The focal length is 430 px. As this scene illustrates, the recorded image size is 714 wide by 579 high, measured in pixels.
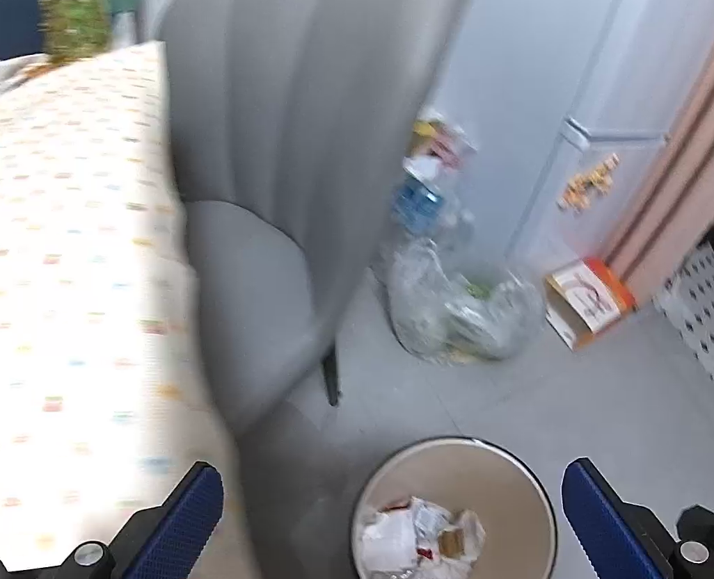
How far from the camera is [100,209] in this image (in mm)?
209

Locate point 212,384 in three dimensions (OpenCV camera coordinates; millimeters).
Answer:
(-168, 106, 466)

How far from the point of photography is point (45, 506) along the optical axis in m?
0.11

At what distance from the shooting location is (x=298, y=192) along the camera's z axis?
578 millimetres

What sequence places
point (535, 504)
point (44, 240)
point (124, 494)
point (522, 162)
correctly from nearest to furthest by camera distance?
point (124, 494) < point (44, 240) < point (535, 504) < point (522, 162)

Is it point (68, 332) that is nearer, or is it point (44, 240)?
point (68, 332)

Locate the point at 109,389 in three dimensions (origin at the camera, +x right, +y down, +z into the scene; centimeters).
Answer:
(-9.7, 3.5, 14.3)

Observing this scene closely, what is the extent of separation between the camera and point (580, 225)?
0.99 meters

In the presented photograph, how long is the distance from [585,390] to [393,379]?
1.745 ft

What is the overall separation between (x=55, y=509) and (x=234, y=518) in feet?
0.24

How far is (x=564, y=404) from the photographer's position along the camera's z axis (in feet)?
3.21

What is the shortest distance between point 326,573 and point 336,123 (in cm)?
76.5

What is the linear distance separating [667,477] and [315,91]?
3.980ft

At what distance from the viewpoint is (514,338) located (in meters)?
0.90

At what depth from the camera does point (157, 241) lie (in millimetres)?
211

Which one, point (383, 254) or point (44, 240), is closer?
point (44, 240)

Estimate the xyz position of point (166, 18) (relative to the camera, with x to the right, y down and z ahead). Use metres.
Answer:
(-0.290, -0.416, 0.503)

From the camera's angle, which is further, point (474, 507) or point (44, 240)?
point (474, 507)

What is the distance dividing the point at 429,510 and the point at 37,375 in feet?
1.97

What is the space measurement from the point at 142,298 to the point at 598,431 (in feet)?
3.62

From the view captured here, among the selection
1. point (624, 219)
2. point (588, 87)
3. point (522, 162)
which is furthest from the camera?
point (624, 219)

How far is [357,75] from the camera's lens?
42.6cm

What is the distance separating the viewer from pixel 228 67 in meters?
0.55
